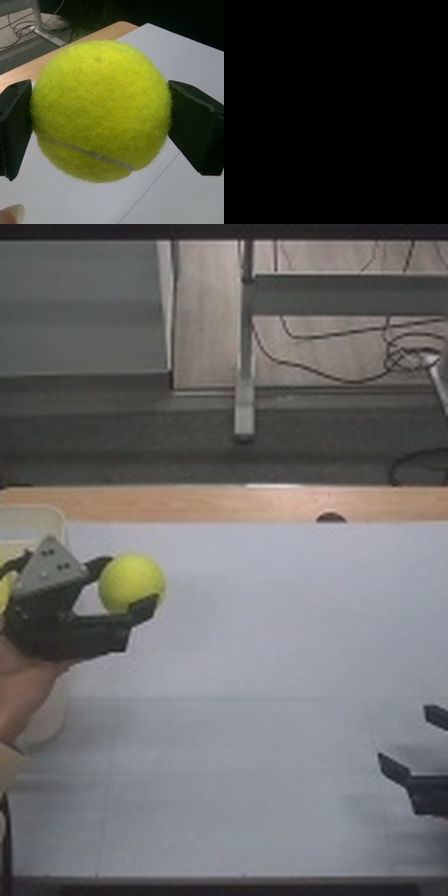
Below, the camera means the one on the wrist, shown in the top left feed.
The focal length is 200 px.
**What width must the gripper clear to close on the yellow tennis ball located at (101,109) (cm)? Number only.**
6.7

**i need the depth for the yellow tennis ball located at (101,109)
I need it in cm. Number only.**
8.5

